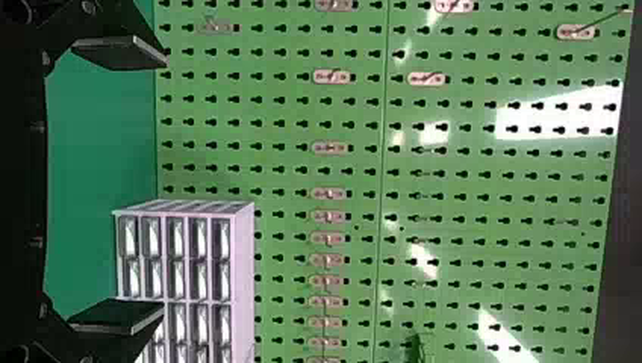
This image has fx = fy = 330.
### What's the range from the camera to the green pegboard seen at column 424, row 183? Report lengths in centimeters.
71.1 cm

